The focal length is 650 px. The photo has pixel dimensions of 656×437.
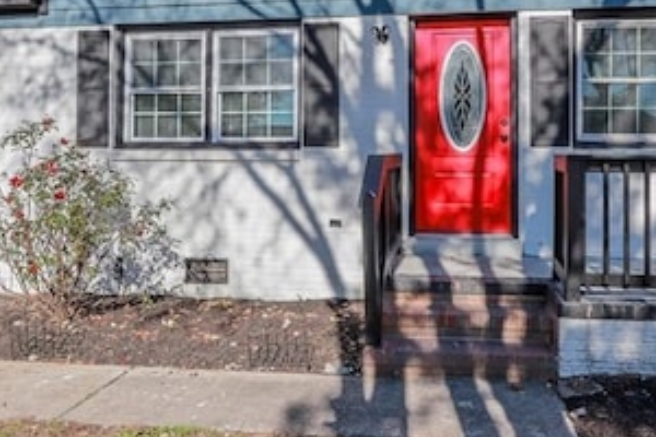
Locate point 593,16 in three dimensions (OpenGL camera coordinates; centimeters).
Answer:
(254, 193, -584)

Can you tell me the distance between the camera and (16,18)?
719 centimetres

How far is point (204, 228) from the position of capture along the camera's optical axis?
6.96m

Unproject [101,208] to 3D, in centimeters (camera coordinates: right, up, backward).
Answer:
(-210, 13, -636)

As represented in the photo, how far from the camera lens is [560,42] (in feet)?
19.1

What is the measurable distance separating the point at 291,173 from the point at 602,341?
342 cm

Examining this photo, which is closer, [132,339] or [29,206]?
[132,339]

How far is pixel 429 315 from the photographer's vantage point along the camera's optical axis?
4902 millimetres

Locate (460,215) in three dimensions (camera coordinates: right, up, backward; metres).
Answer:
(1.31, 0.05, -6.34)

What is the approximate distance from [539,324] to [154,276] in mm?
4110

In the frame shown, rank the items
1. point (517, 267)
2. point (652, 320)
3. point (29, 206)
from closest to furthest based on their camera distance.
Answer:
point (652, 320) < point (517, 267) < point (29, 206)

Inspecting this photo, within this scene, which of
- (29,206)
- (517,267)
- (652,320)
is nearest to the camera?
(652,320)

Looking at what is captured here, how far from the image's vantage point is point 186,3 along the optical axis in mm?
6732

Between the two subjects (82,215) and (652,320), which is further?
(82,215)

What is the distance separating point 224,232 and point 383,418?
342cm

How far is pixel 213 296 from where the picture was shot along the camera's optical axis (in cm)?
705

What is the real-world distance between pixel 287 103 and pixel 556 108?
2685 mm

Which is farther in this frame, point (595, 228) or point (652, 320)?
point (595, 228)

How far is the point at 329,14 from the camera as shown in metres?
6.38

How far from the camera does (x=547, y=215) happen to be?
19.6 feet

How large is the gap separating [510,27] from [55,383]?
4.83 meters

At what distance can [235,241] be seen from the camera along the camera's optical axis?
6.92 m

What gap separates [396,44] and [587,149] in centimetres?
209
